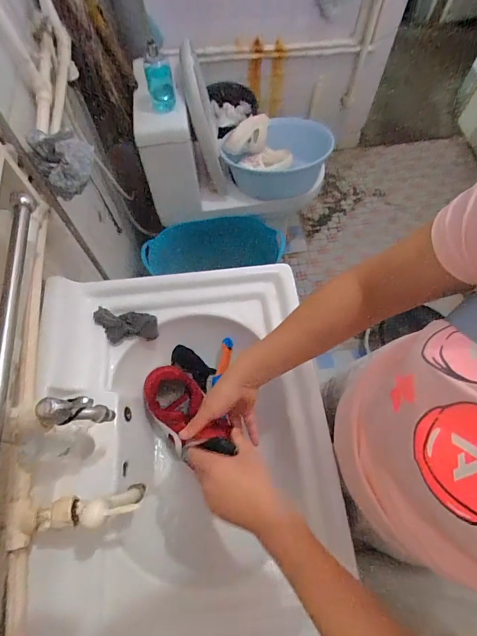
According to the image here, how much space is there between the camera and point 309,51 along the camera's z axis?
5.004ft

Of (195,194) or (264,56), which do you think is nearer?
(195,194)

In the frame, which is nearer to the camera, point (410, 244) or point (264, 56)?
point (410, 244)

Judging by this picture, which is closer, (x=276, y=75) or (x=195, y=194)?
(x=195, y=194)

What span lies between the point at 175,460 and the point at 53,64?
935 millimetres

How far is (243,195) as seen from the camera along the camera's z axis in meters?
1.272

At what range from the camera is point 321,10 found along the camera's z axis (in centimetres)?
134.1

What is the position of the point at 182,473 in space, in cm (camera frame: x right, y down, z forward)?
(-11.7, 32.7, 72.6)

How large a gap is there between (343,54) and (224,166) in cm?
90.2

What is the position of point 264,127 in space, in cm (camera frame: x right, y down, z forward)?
(9.6, -70.9, 128.5)

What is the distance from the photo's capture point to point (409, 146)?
1959 millimetres

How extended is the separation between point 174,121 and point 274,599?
1158 mm

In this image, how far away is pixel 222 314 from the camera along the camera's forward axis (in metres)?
0.691

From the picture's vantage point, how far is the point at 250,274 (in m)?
0.697

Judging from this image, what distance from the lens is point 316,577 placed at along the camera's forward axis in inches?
12.93

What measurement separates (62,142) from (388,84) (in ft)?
6.646

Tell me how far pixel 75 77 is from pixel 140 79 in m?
0.211

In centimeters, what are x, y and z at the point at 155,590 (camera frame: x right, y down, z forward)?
(-12.2, 39.8, 50.6)

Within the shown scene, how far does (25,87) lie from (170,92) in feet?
1.426

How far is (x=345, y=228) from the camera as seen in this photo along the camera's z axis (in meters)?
1.787

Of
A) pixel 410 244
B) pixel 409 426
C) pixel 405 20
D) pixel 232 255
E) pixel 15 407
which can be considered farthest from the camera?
pixel 405 20

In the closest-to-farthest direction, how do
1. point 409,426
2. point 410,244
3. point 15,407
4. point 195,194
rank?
point 409,426, point 410,244, point 15,407, point 195,194

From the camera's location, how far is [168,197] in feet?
4.032
